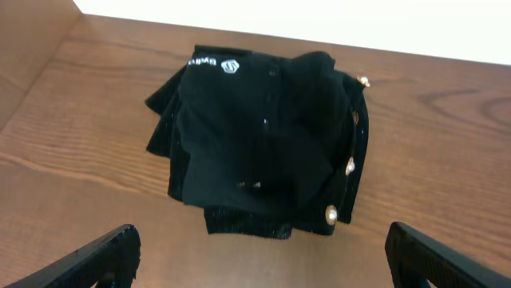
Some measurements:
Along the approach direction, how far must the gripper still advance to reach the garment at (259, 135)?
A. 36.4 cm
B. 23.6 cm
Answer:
B
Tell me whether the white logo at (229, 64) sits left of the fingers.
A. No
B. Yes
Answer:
B
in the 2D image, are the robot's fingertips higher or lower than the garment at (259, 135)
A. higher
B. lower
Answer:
B
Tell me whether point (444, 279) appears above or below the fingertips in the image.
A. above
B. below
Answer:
B
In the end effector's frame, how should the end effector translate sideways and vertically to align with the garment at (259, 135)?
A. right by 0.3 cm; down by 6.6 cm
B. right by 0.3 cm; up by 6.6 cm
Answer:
A
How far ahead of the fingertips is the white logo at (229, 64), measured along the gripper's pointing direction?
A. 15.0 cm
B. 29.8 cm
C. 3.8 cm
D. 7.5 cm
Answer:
B
